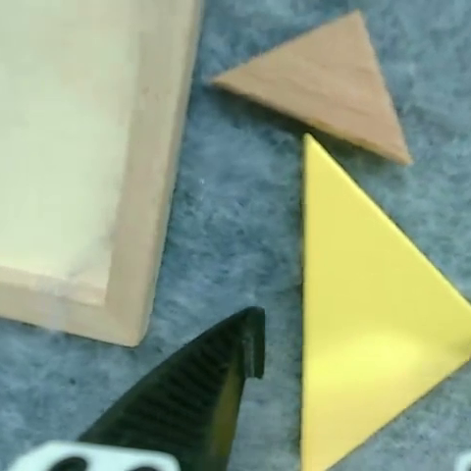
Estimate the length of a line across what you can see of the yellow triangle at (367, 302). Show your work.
Actual size ≈ 4.2 cm
Endpoints: (304, 302), (470, 304)
Size in pixels = √((470 - 304)² + (304 - 302)²) = 166 px
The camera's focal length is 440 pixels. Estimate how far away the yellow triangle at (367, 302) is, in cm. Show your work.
Depth = focal length · actual size / size in pixels = 440 · 4.2 / 166 = 11.1 cm
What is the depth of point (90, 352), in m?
0.123
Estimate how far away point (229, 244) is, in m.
0.114
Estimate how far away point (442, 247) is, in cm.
11.4
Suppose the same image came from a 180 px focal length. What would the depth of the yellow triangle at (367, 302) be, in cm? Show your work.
Depth = focal length · actual size / size in pixels = 180 · 4.2 / 166 = 4.6 cm
